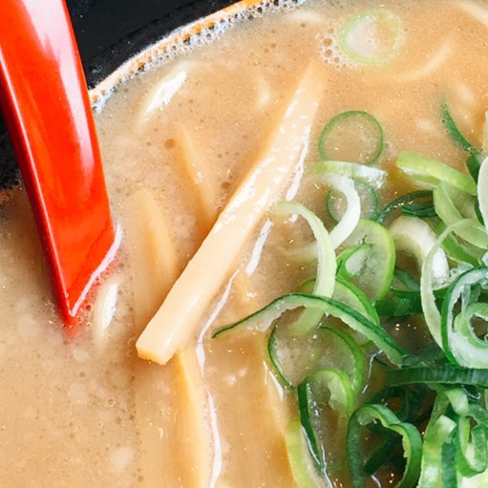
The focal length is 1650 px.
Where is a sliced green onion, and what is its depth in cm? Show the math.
Position in the image: (326, 312)
Edge pixels: (221, 327), (397, 343)
Apparent size = sqrt((397 - 221)^2 + (343 - 327)^2) = 177 px
Physical size ≈ 3.4 cm
Distance = focal length * physical size / apparent size = 1650 * 3.4 / 177 = 31.7 cm
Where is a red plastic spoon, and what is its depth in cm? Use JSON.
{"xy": [13, 29], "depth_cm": 31.2}
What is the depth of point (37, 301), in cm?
32.9
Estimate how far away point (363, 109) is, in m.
0.36
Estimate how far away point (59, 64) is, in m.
0.32
